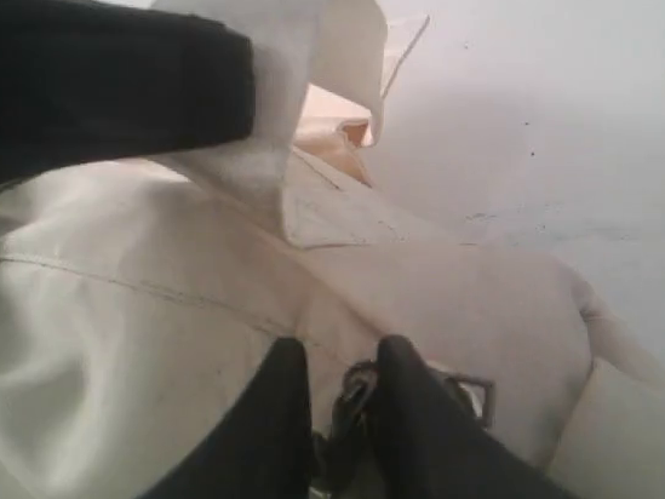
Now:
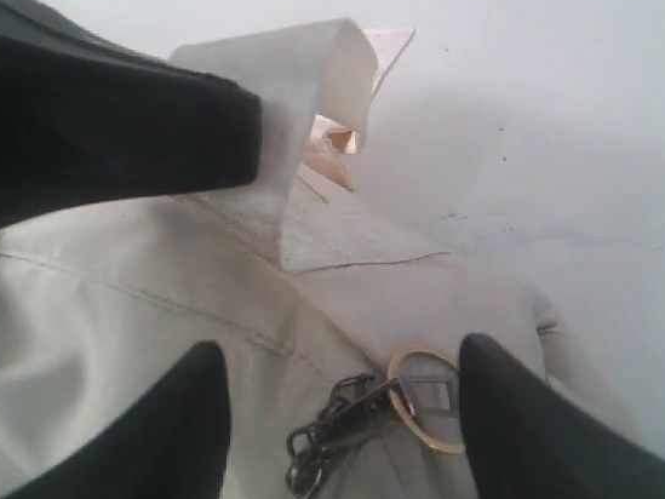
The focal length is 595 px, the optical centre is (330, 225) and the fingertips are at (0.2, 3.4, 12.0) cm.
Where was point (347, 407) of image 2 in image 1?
[367, 391]
